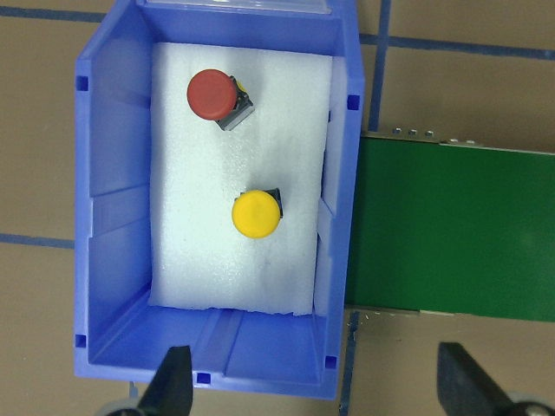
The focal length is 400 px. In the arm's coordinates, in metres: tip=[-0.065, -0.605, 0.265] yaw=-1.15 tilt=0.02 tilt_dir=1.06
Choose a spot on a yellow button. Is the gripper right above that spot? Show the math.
Yellow button: at (257, 215)
Where the gripper would land: (297, 244)
Gap right in the image ≈ -0.032 m
Gap up in the image ≈ 0.038 m
Image right, in the arm's axes = (cos(yaw), sin(yaw)) = (cos(-1.15), sin(-1.15)) = (0.408, -0.913)
Image up, in the arm's axes = (-sin(yaw), cos(yaw)) = (0.913, 0.408)
Move = gap right × image right + gap up × image up = -0.032 × (0.408, -0.913) + 0.038 × (0.913, 0.408) = (0.022, 0.045) m
Target = tip + move = (-0.065, -0.605) + (0.022, 0.045) = (-0.043, -0.560) m
Length of the move = √(0.022² + 0.045²) = 0.050 m
Lined up (within 0.02 m)? 0.050 ≥ 0.02, so no
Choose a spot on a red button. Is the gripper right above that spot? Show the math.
Red button: at (211, 94)
Where the gripper would land: (297, 244)
Gap right in the image ≈ -0.065 m
Gap up in the image ≈ 0.133 m
Image right, in the arm's axes = (cos(yaw), sin(yaw)) = (cos(-1.15), sin(-1.15)) = (0.408, -0.913)
Image up, in the arm's axes = (-sin(yaw), cos(yaw)) = (0.913, 0.408)
Move = gap right × image right + gap up × image up = -0.065 × (0.408, -0.913) + 0.133 × (0.913, 0.408) = (0.095, 0.114) m
Target = tip + move = (-0.065, -0.605) + (0.095, 0.114) = (0.030, -0.491) m
Length of the move = √(0.095² + 0.114²) = 0.148 m
Lined up (within 0.02 m)? 0.148 ≥ 0.02, so no
